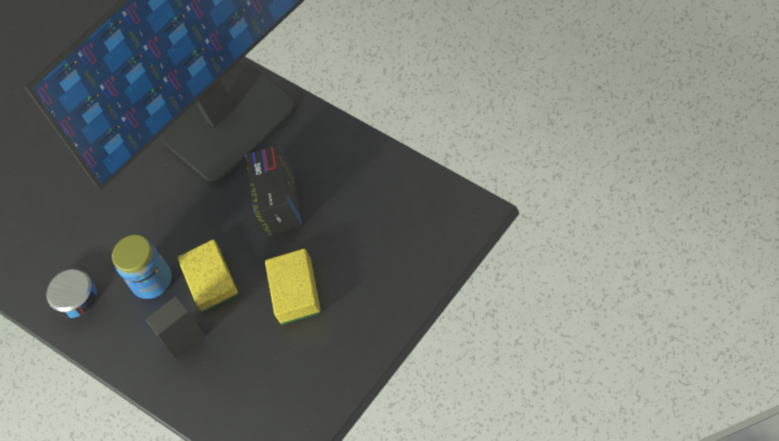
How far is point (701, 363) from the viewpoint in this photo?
450.1 centimetres

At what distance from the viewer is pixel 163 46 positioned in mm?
3743

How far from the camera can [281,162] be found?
3820mm

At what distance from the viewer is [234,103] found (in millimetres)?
4003

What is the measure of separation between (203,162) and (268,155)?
0.569ft

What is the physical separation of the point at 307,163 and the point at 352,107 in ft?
3.816

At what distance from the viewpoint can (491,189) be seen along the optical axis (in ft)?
15.892

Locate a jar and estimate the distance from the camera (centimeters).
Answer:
(141, 266), 376.1 centimeters

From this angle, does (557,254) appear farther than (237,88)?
Yes

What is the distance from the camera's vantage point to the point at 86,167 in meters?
3.784

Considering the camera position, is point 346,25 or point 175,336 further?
point 346,25

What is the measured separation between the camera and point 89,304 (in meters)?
3.858

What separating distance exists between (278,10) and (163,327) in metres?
0.625

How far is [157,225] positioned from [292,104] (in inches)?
13.04

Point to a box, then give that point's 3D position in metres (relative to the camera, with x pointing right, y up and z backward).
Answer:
[175,327], at (-0.365, -0.183, -3.711)

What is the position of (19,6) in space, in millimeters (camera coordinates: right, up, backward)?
(-727, 420, -4270)

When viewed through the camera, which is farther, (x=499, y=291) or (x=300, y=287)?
(x=499, y=291)

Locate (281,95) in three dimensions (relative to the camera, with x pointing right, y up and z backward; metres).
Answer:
(-0.198, 0.230, -3.985)

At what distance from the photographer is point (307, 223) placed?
12.602 feet
